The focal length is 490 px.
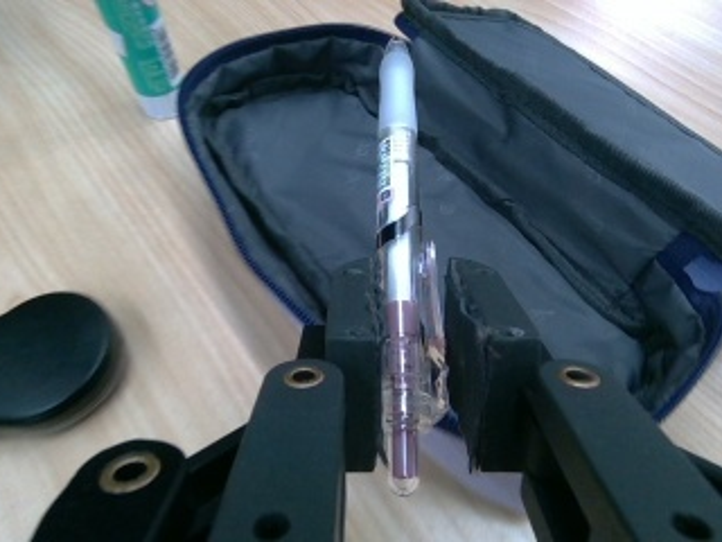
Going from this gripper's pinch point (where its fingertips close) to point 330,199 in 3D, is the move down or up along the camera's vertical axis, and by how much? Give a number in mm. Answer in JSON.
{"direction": "up", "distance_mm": 37}

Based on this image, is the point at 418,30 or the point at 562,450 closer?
the point at 562,450

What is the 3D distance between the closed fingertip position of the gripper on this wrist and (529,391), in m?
0.043

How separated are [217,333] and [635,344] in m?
0.155

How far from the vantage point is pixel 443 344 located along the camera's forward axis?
0.100 meters

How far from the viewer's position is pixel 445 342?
3.83 inches

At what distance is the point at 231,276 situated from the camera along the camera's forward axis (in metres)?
0.204

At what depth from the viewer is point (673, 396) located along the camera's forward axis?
131 mm

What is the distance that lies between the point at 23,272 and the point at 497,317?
0.208 m

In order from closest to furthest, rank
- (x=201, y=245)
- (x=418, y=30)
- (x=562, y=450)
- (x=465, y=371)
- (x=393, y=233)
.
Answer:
1. (x=562, y=450)
2. (x=465, y=371)
3. (x=393, y=233)
4. (x=201, y=245)
5. (x=418, y=30)

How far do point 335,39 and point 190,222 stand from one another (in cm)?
11.0

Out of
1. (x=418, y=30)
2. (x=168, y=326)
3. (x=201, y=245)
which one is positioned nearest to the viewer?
(x=168, y=326)

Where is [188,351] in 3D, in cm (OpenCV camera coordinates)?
(-6.5, 3.0, 18.5)

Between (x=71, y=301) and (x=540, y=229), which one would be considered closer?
(x=71, y=301)

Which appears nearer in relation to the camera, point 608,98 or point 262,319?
point 262,319

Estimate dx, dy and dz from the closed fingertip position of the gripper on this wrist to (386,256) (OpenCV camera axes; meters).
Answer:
(-0.005, -0.010, 0.004)

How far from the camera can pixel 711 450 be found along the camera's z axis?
162mm

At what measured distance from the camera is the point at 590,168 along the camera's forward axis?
0.180 metres

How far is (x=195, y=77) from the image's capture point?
20.3 centimetres

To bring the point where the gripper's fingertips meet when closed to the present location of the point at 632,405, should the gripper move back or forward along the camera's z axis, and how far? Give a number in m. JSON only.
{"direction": "back", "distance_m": 0.048}

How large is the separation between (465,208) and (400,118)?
2.76 inches

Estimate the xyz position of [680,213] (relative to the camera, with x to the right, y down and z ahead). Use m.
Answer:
(0.104, -0.019, 0.157)

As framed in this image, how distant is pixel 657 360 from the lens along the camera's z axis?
6.43 inches

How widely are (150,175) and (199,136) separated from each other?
0.056 meters

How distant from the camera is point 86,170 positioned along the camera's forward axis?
0.240m

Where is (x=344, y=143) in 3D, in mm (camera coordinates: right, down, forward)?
(-8, -61, 234)

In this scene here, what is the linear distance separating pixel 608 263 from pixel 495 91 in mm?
85
